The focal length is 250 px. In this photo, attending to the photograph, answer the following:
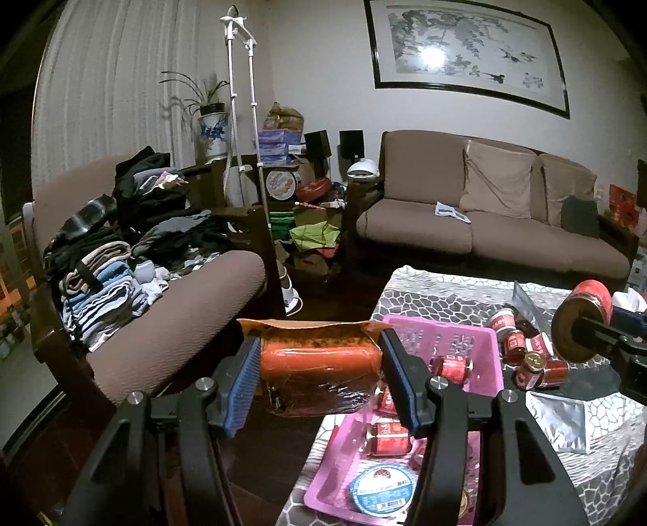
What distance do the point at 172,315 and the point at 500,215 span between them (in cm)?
175.0

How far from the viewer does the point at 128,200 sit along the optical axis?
614 mm

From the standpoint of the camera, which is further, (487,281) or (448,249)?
(448,249)

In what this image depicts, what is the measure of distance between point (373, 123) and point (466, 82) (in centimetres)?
85.8

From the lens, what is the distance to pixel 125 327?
50.0 cm

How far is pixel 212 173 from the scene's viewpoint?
3.230 ft

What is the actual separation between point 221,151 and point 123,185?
23.59 inches

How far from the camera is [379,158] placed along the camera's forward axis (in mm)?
1787

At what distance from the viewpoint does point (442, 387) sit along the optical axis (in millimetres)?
69

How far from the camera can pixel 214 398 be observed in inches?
2.67

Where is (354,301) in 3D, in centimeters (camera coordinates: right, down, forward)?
(17.5, 16.3, 136.0)

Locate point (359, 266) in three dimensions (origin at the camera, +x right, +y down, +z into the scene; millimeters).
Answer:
(213, -29, 1441)

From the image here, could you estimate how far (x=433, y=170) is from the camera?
1.48 m

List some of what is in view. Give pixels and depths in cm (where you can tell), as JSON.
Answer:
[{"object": "pink basket", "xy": [445, 336], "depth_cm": 38.4}, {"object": "orange snack packet", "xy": [320, 356], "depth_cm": 10.1}, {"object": "blue-lidded cup", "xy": [382, 488]}]

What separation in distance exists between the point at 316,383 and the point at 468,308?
1.860 feet

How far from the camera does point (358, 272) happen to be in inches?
57.60

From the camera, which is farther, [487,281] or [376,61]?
[376,61]

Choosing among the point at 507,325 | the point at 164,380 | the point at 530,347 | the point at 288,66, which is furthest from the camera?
the point at 288,66
